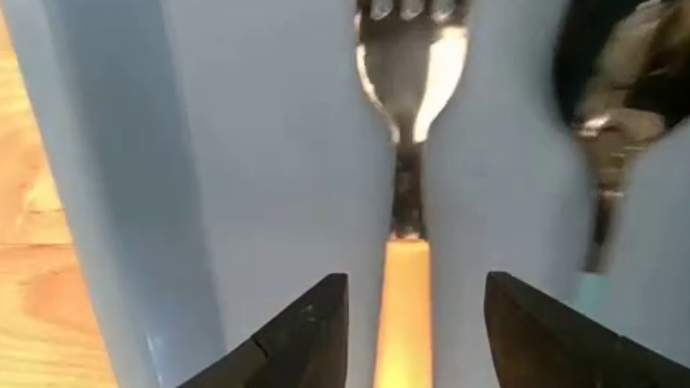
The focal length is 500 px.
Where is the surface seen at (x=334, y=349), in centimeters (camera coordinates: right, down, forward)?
(-0.2, 2.9, 9.2)

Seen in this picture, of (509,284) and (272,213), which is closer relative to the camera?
(509,284)

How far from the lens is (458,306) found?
0.436 ft

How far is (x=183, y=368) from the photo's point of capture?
5.47 inches

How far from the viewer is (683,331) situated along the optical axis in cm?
13.8

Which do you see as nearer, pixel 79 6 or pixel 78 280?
pixel 79 6

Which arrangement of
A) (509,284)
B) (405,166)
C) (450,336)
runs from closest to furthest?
(509,284) → (405,166) → (450,336)

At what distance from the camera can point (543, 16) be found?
0.348ft

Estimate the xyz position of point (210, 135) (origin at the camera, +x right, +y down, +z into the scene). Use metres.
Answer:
(-0.030, -0.013, 0.115)

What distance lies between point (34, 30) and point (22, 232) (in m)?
0.05

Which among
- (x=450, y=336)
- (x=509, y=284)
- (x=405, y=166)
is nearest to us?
(x=509, y=284)

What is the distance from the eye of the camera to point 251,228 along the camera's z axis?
0.12m

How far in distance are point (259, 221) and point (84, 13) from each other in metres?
0.06

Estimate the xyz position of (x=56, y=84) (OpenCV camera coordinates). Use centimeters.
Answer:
(-6.2, -2.3, 11.1)

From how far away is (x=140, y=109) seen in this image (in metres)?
0.11

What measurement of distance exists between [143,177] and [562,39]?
0.10 meters

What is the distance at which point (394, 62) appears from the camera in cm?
10.8

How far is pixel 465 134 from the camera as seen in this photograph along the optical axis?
0.12 meters

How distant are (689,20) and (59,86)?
5.13 inches

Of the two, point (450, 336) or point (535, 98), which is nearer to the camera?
point (535, 98)

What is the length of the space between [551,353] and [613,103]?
6.0 cm

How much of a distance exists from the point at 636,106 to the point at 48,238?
14.0 cm

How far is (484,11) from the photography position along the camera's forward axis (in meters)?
0.11
